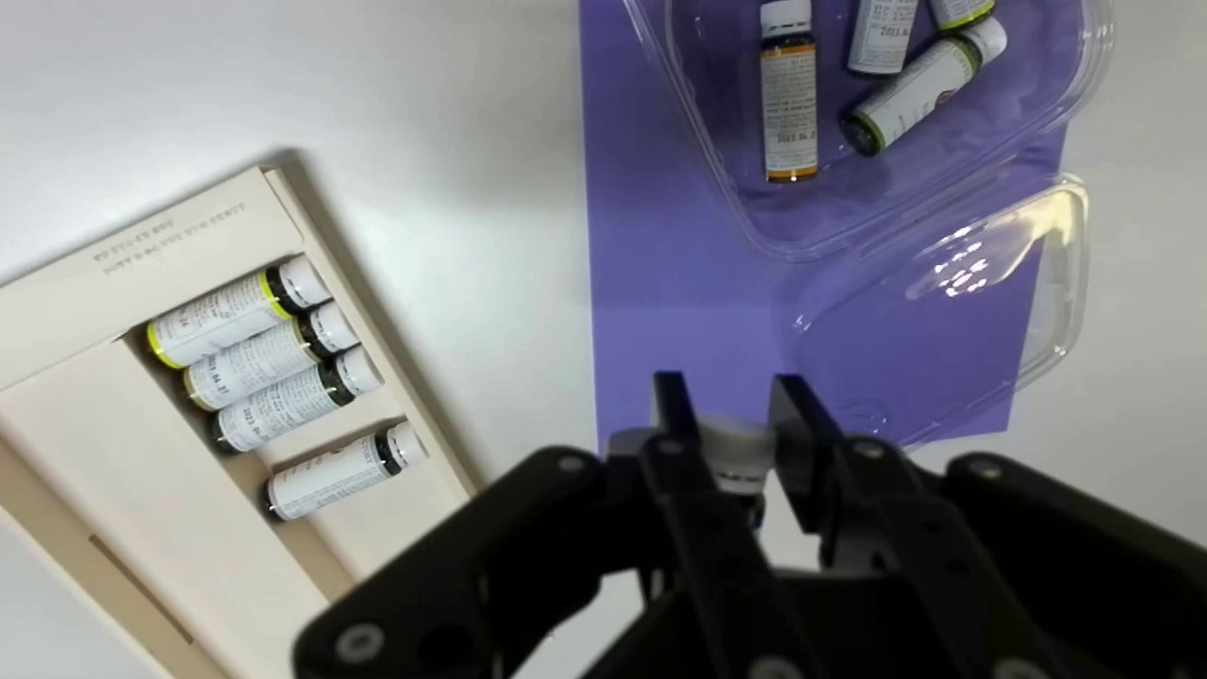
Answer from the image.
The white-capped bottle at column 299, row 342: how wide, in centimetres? 2.2
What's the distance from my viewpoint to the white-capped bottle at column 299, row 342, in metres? 0.307
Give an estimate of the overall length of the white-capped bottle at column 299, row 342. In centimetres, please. 7.7
